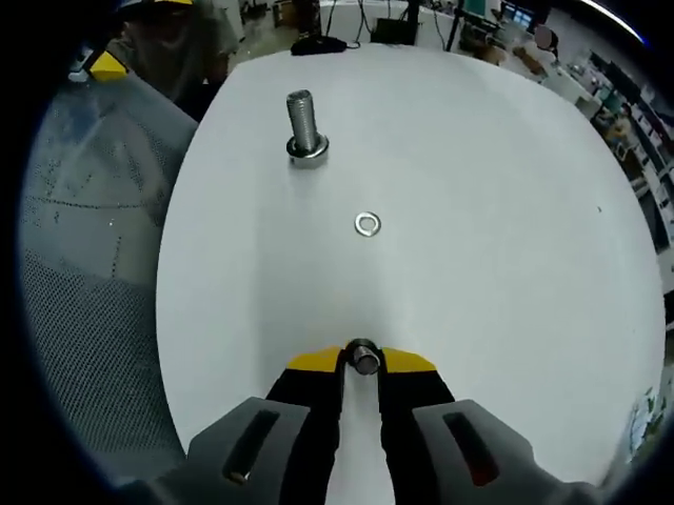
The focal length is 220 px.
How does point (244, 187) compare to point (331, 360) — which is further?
point (244, 187)

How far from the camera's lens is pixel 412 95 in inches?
9.97

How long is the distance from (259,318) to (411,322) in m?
0.106

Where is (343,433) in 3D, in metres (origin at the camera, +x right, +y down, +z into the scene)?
(-0.005, 0.126, 0.114)

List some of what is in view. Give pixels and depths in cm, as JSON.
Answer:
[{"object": "white worktop", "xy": [506, 242], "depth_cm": 17.1}, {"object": "small silver washer", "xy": [368, 223], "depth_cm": 17.2}, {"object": "upright threaded steel stud", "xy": [303, 128], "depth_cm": 15.4}]

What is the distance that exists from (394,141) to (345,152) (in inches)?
2.13

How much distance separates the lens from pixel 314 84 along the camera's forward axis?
10.15 inches

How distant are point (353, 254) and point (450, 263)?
0.076 m

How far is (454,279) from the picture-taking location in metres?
0.158

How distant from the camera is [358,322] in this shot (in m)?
0.145

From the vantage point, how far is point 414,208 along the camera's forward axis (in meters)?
0.179

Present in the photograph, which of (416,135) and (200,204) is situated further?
(416,135)

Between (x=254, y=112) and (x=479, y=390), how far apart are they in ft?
1.261

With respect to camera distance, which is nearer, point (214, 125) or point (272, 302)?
point (272, 302)

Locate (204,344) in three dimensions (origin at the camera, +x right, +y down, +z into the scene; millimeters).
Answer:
(-112, 72, 132)

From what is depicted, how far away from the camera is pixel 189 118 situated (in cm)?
21.5

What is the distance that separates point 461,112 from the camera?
0.812ft

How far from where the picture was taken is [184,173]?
0.192m
